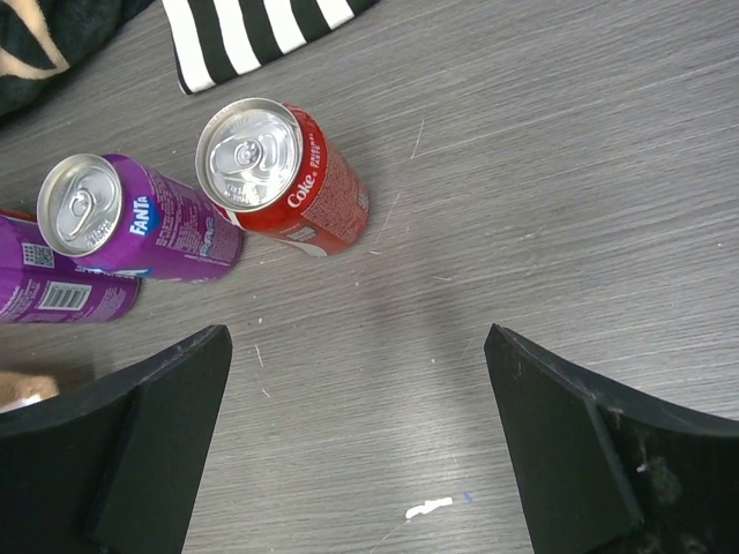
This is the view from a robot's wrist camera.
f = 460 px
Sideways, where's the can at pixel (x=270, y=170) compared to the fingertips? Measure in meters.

Left by 0.040 meters.

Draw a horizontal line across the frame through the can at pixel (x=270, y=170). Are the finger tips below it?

Yes.

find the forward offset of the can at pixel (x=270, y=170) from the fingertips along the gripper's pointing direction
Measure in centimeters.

8.8 centimeters.

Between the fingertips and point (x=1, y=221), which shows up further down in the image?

The fingertips.

